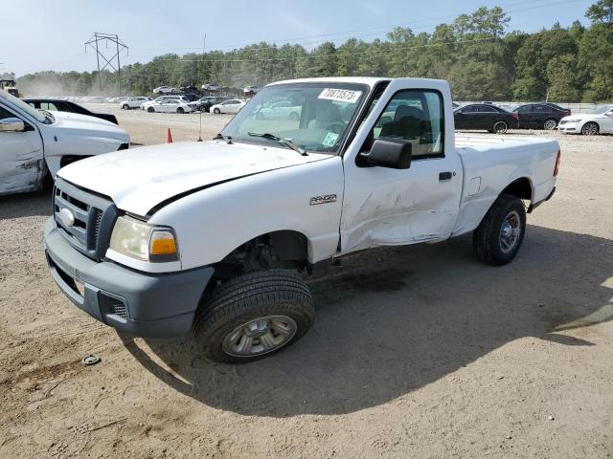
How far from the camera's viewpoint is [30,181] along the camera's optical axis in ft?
23.6

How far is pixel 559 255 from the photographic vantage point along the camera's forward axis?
18.9ft

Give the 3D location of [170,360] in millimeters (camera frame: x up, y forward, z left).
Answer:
(-911, 3395, 944)

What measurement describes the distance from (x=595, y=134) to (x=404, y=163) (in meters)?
23.0

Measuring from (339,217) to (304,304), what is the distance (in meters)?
0.71

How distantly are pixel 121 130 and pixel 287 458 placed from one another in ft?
23.3

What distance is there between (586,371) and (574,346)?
1.19ft

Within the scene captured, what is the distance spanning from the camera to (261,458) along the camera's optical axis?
254 centimetres

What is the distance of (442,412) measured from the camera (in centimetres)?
292

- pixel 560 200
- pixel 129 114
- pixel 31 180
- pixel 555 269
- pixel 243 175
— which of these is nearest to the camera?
pixel 243 175

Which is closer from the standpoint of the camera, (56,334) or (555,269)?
(56,334)

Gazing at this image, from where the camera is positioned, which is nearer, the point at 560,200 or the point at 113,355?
the point at 113,355

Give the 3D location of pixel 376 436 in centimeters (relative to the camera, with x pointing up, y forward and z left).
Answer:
(-114, 271, -39)

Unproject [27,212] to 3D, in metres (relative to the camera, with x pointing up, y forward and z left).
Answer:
(0.24, 7.04, 4.01)

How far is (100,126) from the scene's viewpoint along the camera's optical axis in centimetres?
810

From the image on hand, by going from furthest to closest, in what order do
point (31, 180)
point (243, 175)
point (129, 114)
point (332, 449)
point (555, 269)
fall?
point (129, 114), point (31, 180), point (555, 269), point (243, 175), point (332, 449)

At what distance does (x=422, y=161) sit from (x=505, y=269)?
193 centimetres

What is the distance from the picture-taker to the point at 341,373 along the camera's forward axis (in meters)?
3.28

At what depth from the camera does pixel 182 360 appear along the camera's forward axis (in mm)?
3408

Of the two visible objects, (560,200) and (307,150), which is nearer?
(307,150)

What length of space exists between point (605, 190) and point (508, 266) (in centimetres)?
533

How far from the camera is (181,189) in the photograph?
2889mm

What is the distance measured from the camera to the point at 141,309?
2703mm
